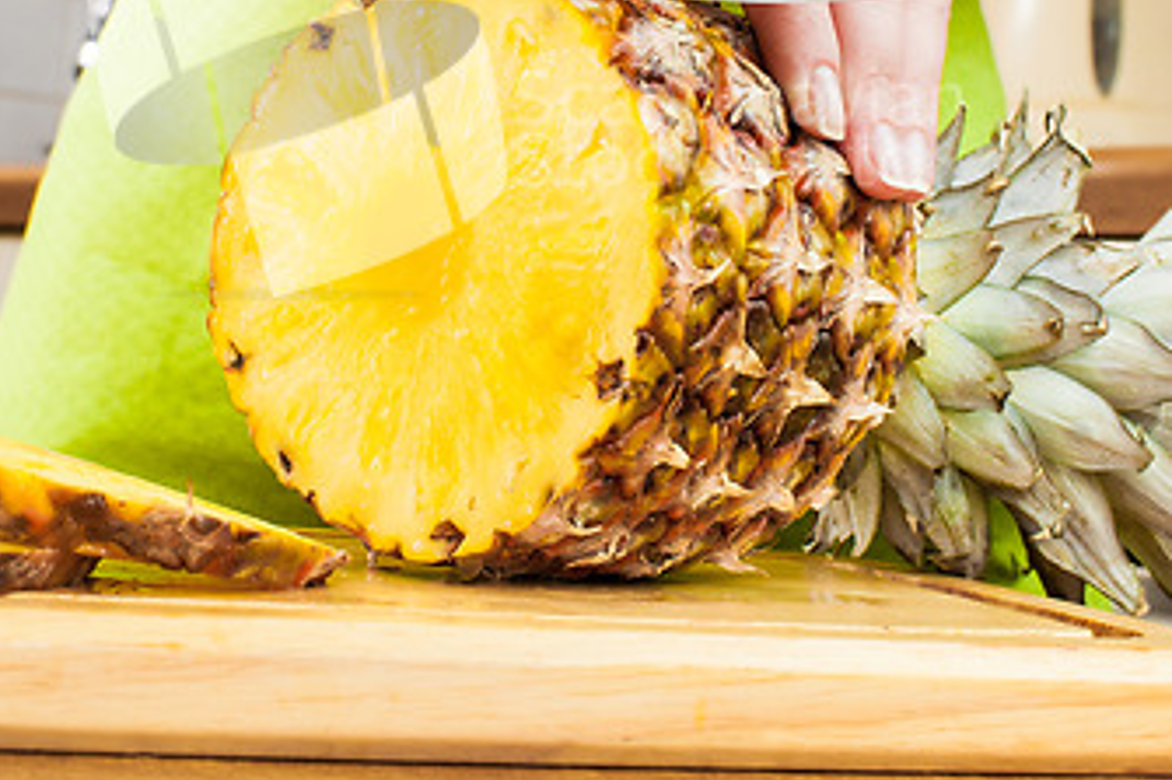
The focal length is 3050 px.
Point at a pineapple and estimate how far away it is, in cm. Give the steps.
Pixel: (554, 292)
Opposite edges: (218, 236), (904, 348)
Apparent size = sqrt((904 - 218)**2 + (348 - 236)**2) = 695 px
Actual size ~ 15.1 cm
Distance from the camera = focal length * actual size / apparent size = 3050 * 15.1 / 695 = 66.3 cm
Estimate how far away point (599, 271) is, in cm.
64.5
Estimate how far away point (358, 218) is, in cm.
67.6
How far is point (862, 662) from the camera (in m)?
0.564
